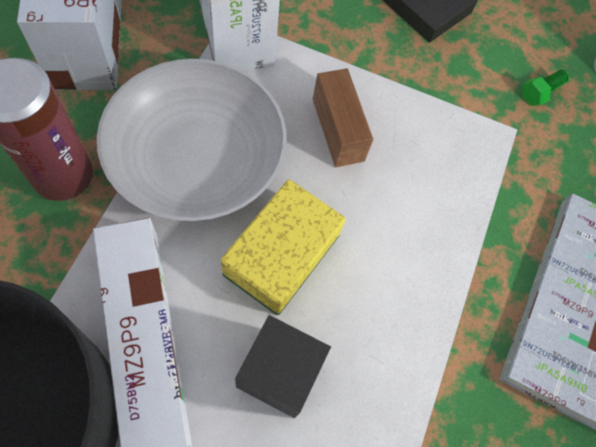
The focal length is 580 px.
> How far is the can located at (40, 132) from me, looking through this camera?
roughly 41.4 cm
> How far is the bolt located at (543, 87) from me, looking through this camera?
roughly 57.3 cm
> How far is the block located at (342, 118) from me, looking through this camera?
roughly 51.8 cm
> How far is the bowl located at (191, 139) from me, looking through this camera?
roughly 54.0 cm
> How far is point (7, 408) from me, looking through this camera?
roughly 43.7 cm
